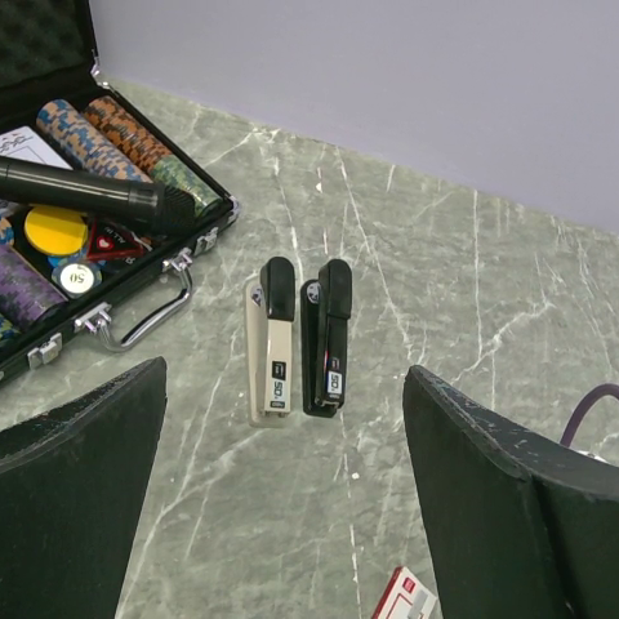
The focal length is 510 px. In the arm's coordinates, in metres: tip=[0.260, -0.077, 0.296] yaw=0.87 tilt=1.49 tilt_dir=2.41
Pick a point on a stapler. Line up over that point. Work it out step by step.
Stapler: at (324, 295)
Where the gripper would land: (135, 538)
Error right in the image ≈ 0.128 m
Error up in the image ≈ 0.225 m
Image right, in the arm's axes = (cos(yaw), sin(yaw)) = (cos(0.87), sin(0.87)) = (0.645, 0.764)
Image up, in the arm's axes = (-sin(yaw), cos(yaw)) = (-0.764, 0.645)
Move = error right × image right + error up × image up = 0.128 × (0.645, 0.764) + 0.225 × (-0.764, 0.645) = (-0.089, 0.243) m
New position = tip + move = (0.260, -0.077) + (-0.089, 0.243) = (0.171, 0.166) m
Length of the move = √((-0.089)² + 0.243²) = 0.259 m
Lined up before the move (within 0.02 m)? 0.259 ≥ 0.02, so no
